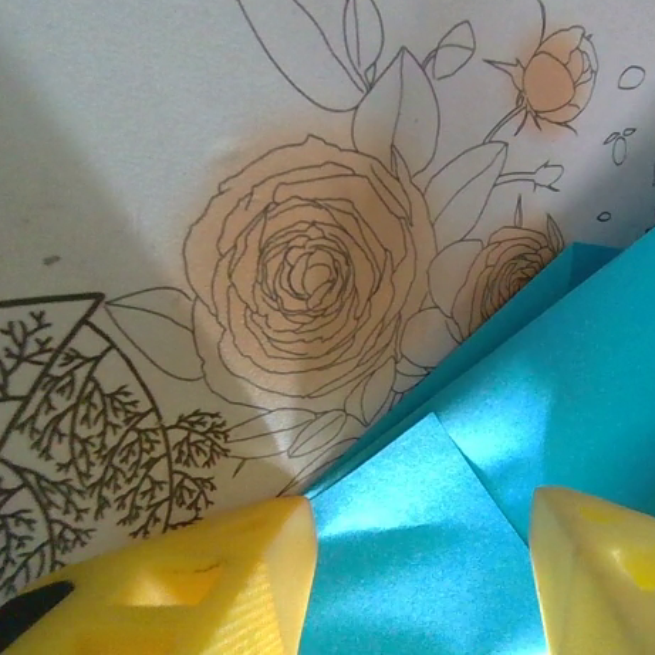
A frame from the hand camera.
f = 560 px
<question>How far forward along the tool axis does the teal paper sheet at [638, 381] sit relative to the gripper's fingertips? I need it in centimetres. Reply in plain English.</question>
<answer>Looks like 4 centimetres.</answer>
<question>Which direction and how far sideways to align the fingertips with the teal paper sheet at [638, 381]? I need it in centimetres. Reply in plain English.</question>
<answer>From here, 5 centimetres to the right.</answer>
